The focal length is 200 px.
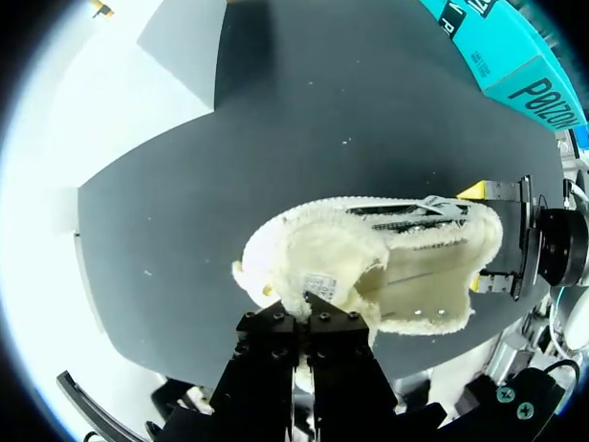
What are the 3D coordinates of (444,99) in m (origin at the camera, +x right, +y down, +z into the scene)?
(0.190, -0.158, 0.170)

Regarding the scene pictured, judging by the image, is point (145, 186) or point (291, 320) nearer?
point (291, 320)

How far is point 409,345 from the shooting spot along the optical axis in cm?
19.0

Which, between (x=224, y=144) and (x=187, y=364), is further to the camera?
(x=187, y=364)

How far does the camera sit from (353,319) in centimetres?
7.7

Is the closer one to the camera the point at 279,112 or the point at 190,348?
the point at 279,112

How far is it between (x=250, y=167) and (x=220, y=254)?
97mm

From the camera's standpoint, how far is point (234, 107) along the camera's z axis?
196 millimetres

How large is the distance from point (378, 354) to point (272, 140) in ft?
0.911

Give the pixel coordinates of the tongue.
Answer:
(320, 266)

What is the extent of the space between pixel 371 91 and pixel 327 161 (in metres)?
0.102

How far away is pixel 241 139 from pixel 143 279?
0.771 ft

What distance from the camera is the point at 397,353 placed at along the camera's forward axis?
19.2 cm

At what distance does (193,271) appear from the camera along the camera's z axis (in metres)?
0.211

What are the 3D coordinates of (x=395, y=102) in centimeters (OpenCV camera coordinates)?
(11.2, -13.4, 17.9)

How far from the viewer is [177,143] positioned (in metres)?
0.205

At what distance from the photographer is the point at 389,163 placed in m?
0.184

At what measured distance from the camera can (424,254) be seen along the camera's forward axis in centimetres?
15.6
